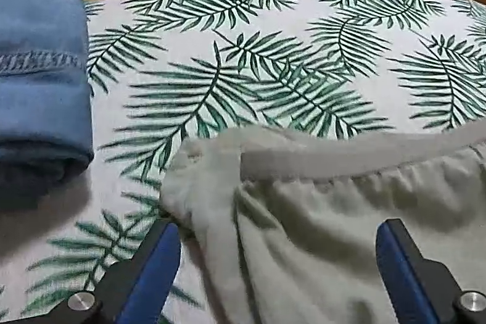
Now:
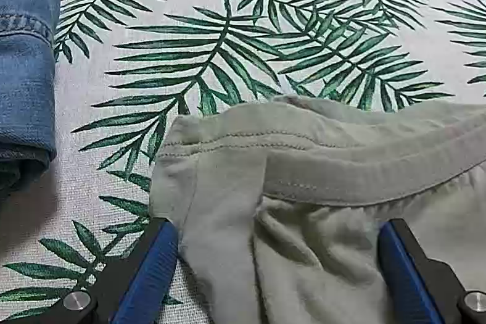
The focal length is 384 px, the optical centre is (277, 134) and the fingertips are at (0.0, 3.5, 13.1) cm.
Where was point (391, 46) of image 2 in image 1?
[347, 91]
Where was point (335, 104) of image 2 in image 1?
[299, 133]
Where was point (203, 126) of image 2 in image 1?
[202, 143]
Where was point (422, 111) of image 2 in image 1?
[368, 136]
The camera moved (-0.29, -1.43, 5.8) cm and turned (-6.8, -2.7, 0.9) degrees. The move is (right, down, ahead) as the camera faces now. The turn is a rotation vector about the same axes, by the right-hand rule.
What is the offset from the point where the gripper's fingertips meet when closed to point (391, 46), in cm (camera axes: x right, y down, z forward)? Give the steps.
Same point in image 1: (347, 91)
Lens distortion: too large to triangulate
Depth ≈ 21.9 cm
Right of the camera ≈ 6.8 cm
Down from the camera ≈ -5.3 cm
Offset = (right, down, depth) - fingertips = (6.8, -5.3, 21.9) - (0.0, 3.5, 13.1) = (6.8, -8.8, 8.8) cm
If I closed now, would that point be between the fingertips? no
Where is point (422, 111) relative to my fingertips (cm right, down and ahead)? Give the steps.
Same point in image 1: (368, 136)
Lens distortion: too large to triangulate
Depth ≈ 16.9 cm
Right of the camera ≈ 6.7 cm
Down from the camera ≈ -1.1 cm
Offset = (right, down, depth) - fingertips = (6.7, -1.1, 16.9) - (0.0, 3.5, 13.1) = (6.7, -4.6, 3.8) cm
If I closed now, would that point be between the fingertips? no
